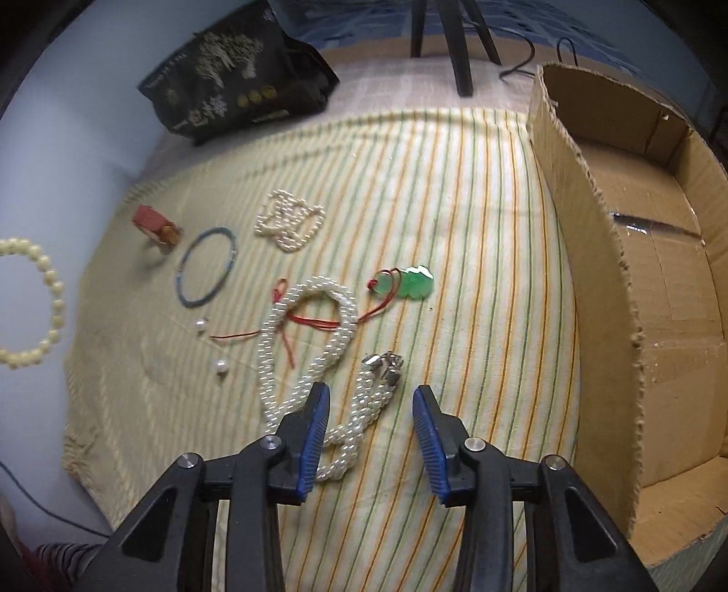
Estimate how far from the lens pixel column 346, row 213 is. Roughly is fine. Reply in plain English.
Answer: Pixel column 346, row 213 is at a depth of 0.17 m.
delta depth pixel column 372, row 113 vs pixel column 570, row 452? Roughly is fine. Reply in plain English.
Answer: How much farther pixel column 372, row 113 is than pixel column 570, row 452 from the camera: 0.10 m.
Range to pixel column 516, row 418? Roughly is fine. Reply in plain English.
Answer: The scene depth at pixel column 516, row 418 is 0.11 m.
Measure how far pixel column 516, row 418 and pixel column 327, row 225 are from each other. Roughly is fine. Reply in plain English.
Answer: As the crow flies, pixel column 516, row 418 to pixel column 327, row 225 is 0.15 m.
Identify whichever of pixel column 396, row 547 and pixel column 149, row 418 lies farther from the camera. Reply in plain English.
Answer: Ranking pixel column 396, row 547 and pixel column 149, row 418 by depth, the farther comes out as pixel column 149, row 418.
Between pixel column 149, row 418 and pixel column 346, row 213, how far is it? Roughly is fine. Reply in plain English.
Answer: The direct distance between pixel column 346, row 213 and pixel column 149, row 418 works out to 0.23 m.
